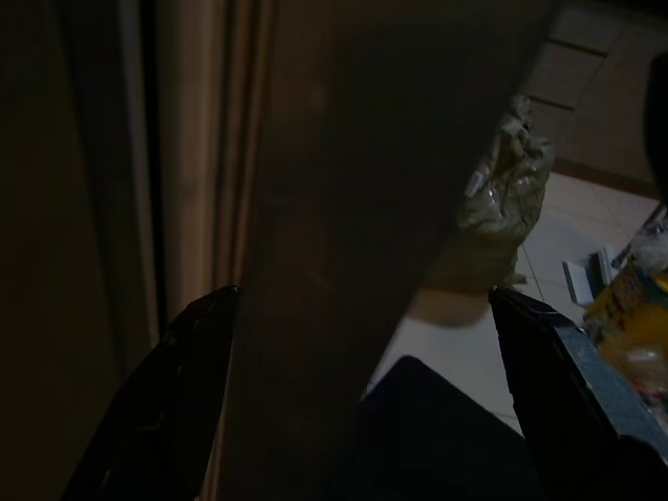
Q1. Tell me whether point (207, 327) is closer to the camera than point (473, 232).
A1. yes

Q2. Compute the depth of point (578, 375) in camera coordinates. Use cm. Roughly is fine.
A2. approximately 7 cm

Q3. Check whether the distance from the camera to point (637, 428) exceeds 10 cm.
A3. no

Q4. Which is the more faraway one, point (528, 148) or point (186, 318)?
A4. point (528, 148)

